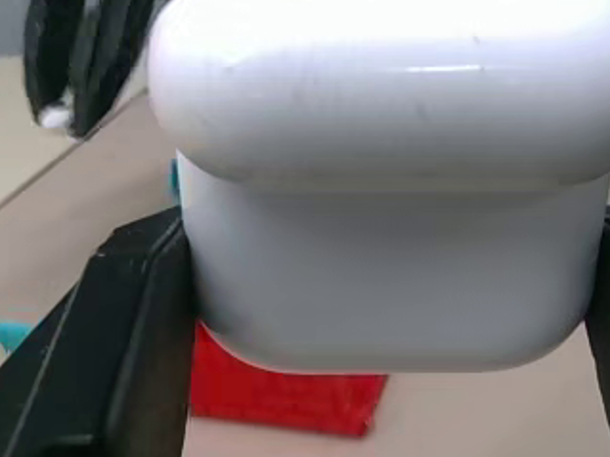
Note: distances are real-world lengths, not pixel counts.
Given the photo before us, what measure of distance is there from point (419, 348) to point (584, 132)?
3.4 cm

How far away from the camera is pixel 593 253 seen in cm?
8.6

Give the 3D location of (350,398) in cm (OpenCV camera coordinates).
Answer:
(1.5, 5.4, 24.0)

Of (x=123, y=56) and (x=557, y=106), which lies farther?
(x=123, y=56)

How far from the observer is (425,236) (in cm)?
8.2

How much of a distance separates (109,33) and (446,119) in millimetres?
272

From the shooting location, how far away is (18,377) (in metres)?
0.066

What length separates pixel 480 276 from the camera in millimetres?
84

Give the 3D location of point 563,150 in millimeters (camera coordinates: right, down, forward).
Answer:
(24, -7, 69)

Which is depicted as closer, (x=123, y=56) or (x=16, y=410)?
(x=16, y=410)

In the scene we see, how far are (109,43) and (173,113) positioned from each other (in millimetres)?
263

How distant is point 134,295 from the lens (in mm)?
74

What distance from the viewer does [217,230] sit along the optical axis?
0.084 metres

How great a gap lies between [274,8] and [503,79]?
2.2 centimetres

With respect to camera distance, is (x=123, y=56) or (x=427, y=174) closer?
(x=427, y=174)

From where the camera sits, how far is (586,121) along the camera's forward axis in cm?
6.7

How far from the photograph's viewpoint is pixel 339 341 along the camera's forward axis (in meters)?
0.088

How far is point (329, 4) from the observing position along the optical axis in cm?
6.8

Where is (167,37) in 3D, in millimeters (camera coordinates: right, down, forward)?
(-13, -18, 69)

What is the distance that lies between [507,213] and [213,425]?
195 mm

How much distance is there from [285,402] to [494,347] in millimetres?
165
